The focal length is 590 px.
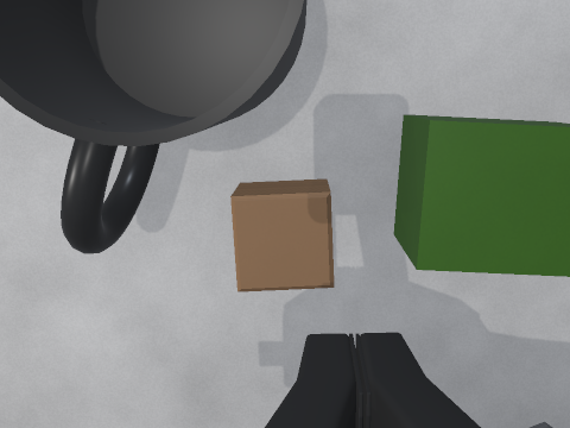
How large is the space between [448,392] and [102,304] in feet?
0.456

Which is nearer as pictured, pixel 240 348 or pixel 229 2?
pixel 229 2

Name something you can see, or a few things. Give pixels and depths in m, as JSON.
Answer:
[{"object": "block", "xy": [283, 235], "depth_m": 0.187}, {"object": "mug", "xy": [125, 81], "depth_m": 0.206}]

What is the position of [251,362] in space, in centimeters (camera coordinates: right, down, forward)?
(-1.3, 5.8, 23.0)

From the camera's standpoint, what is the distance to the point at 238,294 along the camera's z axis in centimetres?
22.5

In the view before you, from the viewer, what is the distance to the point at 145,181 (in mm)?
192

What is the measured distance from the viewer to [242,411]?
235 mm

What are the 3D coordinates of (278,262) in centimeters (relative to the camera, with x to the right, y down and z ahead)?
(-0.2, 1.5, 18.9)

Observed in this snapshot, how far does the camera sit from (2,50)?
0.139 meters

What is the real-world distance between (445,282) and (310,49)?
100mm

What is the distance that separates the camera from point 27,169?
0.713 feet

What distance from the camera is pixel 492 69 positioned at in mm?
205

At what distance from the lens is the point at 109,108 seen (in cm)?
16.9

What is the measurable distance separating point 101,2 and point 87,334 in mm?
122

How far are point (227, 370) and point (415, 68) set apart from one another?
0.440 ft

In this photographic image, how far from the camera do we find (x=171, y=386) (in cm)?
23.3
